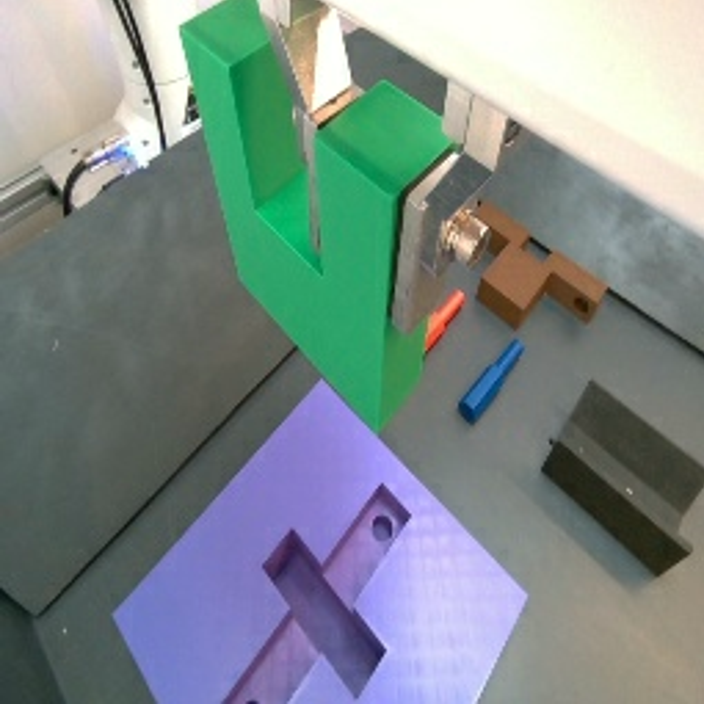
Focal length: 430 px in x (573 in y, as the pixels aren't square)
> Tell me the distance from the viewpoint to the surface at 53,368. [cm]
37.4 centimetres, roughly.
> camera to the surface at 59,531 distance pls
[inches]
It's about 14.8 inches away.
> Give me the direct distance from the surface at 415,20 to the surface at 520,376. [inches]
It's about 18.3 inches.
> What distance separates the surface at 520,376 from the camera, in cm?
Estimated at 50.1 centimetres.
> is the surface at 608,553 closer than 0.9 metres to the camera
yes
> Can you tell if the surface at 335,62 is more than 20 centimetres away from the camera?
no
